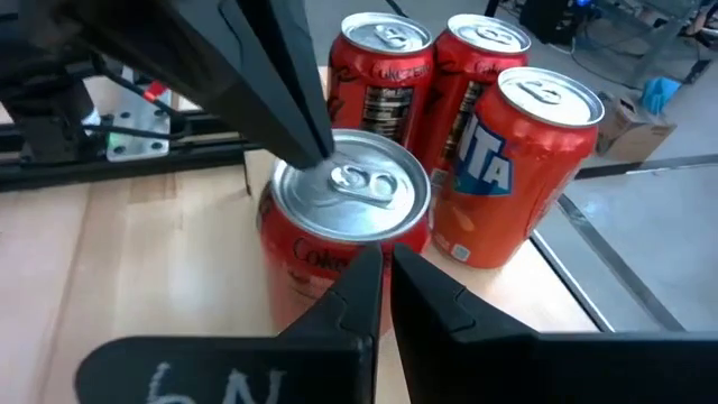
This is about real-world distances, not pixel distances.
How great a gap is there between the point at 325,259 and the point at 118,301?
8.71 inches

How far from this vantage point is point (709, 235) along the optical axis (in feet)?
5.243

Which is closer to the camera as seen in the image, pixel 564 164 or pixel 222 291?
pixel 564 164

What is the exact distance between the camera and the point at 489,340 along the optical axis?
0.045 m

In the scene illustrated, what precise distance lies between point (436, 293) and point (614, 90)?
2940mm

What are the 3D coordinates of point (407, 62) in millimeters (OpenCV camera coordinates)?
(28, -76, 203)

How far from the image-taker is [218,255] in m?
0.288

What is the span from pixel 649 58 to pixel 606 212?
1.626 m

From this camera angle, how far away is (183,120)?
362 mm

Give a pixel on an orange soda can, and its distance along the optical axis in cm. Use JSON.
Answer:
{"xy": [522, 157], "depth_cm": 18.0}

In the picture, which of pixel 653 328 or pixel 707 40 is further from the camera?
pixel 707 40

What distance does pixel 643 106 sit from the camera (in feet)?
5.941

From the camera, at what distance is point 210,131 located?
1.228ft

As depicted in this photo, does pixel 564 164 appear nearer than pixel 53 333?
Yes

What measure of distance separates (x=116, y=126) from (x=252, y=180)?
6.47 inches

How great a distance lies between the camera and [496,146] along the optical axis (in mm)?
185

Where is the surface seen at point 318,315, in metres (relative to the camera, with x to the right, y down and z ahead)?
(-0.007, 0.021, 0.064)

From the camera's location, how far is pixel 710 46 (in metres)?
2.628
